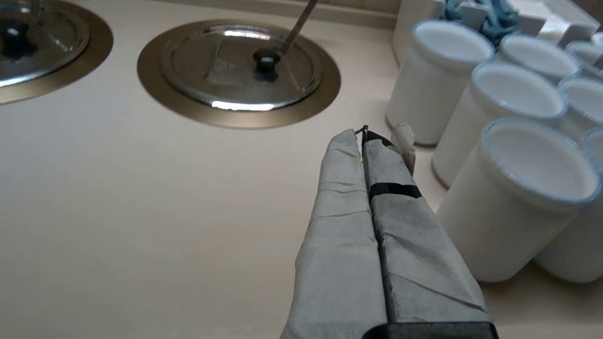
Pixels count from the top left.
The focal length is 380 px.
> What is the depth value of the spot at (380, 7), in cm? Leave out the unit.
68.3
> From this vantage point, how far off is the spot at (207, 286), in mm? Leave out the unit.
333
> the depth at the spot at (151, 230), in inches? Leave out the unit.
14.3
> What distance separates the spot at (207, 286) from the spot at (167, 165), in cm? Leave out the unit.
15.0
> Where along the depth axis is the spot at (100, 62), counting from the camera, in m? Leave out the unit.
0.526
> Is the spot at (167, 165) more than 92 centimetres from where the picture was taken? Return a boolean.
false
